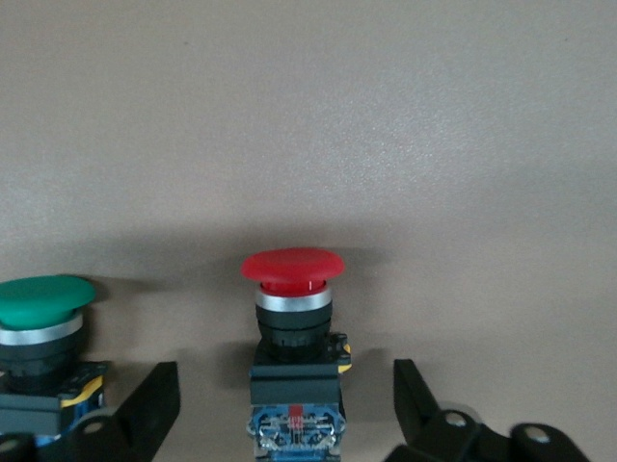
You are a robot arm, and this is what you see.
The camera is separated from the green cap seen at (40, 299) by 14.0 cm.
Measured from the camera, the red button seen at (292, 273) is 13.6 cm away.
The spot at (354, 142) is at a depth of 15.7 cm.
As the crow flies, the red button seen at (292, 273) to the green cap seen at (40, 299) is 9.6 cm.
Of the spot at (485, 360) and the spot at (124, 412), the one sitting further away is the spot at (485, 360).
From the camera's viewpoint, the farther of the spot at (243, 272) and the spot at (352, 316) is the spot at (352, 316).
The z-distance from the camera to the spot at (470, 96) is 15.5 cm.
